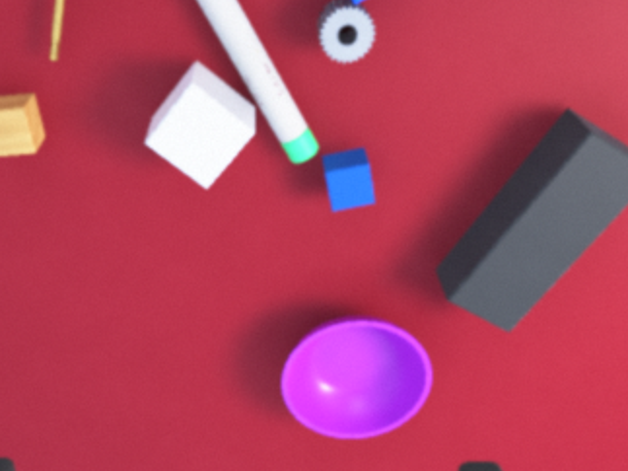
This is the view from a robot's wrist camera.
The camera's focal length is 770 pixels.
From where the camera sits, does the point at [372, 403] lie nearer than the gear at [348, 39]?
No.
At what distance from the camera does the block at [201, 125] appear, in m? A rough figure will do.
Roughly 0.37 m.
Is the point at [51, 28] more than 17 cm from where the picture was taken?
Yes.
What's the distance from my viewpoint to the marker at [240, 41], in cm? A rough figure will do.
Approximately 37 cm.
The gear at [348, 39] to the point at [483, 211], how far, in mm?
It comes to 125 mm.
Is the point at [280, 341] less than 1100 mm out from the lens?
Yes.
